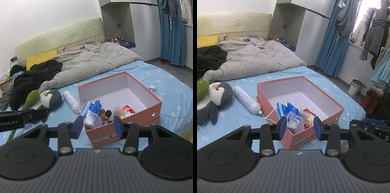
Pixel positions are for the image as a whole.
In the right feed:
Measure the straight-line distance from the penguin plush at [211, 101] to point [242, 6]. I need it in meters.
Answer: roughly 1.81 meters
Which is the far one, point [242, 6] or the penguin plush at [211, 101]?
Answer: The farther one is point [242, 6].
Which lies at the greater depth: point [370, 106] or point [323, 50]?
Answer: Point [323, 50] is more distant.
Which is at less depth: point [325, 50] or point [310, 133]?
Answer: The nearer one is point [310, 133].
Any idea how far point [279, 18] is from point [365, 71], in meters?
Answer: The distance is about 2.02 meters.
